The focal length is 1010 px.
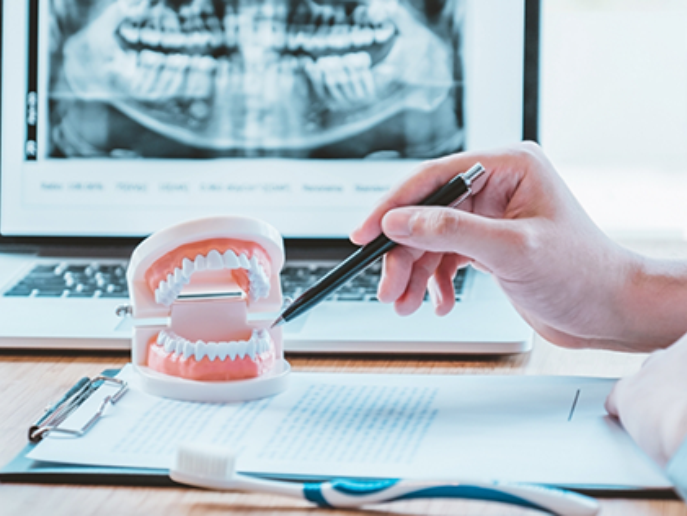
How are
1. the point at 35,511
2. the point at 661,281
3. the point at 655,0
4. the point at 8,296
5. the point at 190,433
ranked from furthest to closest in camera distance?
the point at 655,0 > the point at 8,296 > the point at 661,281 > the point at 190,433 > the point at 35,511

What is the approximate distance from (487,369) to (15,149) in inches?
29.0

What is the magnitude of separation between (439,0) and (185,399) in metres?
0.74

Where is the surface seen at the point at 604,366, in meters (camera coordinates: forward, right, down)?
(0.95, 0.24, 0.10)

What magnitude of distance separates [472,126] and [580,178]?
138 centimetres

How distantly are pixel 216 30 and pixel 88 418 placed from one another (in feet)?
2.46

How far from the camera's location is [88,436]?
71 centimetres

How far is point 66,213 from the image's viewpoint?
4.38ft

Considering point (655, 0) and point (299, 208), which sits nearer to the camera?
point (299, 208)

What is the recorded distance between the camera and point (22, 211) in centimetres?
134

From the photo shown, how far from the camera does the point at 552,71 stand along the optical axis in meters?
1.85

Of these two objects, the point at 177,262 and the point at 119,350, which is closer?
the point at 177,262

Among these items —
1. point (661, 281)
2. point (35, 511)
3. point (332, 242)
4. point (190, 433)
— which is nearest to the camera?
point (35, 511)

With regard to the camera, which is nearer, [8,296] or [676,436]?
[676,436]

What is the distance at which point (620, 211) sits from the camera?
220 cm

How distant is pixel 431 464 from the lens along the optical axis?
671 mm

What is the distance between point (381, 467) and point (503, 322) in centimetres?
39

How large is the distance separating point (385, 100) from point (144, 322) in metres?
0.60

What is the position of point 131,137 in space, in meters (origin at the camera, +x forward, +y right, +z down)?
(1.35, -0.29, -0.16)

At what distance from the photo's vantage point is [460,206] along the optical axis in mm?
953

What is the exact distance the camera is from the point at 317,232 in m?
1.34

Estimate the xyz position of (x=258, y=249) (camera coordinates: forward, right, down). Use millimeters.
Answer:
(843, -71, -7)

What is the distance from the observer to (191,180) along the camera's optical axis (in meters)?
1.35
